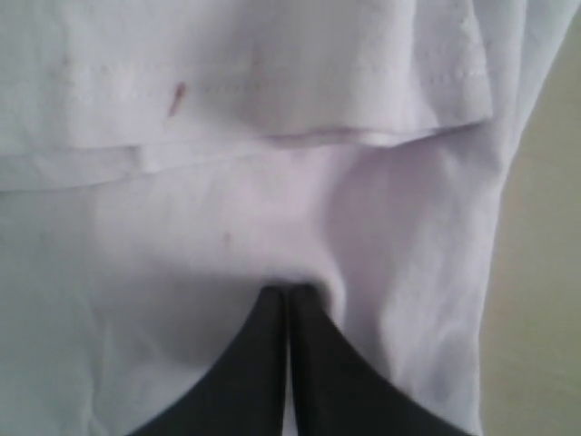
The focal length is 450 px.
Question: I'd like the distance from the camera to the surface at <272, 169>. No need to be exact. Don't use digits.
Answer: Twelve centimetres

Question: How far away does the surface at <567, 180> sit from the point where this was shot? No need to be exact. Don't use digits.
Answer: Thirteen centimetres

Question: Along the viewing direction, how far away is the surface at <516, 70>? No need to be exact. Don't use digits.
Answer: Twelve centimetres

Question: What distance is the surface at <269, 177> from the camera at? No need to be exact. Don't use digits.
Answer: Twelve centimetres

Question: How far does the camera sit from the surface at <536, 195>? No need to be exact. Don't use digits.
Answer: Thirteen centimetres

